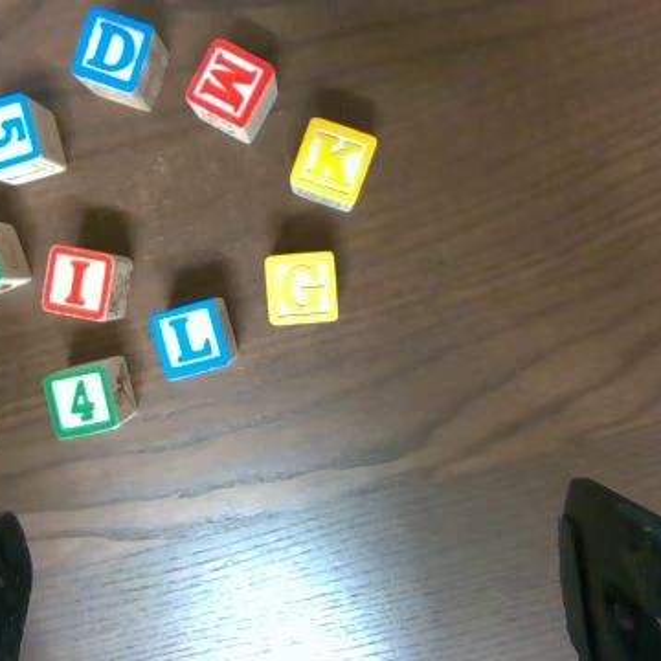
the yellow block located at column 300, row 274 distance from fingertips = 0.176 meters.
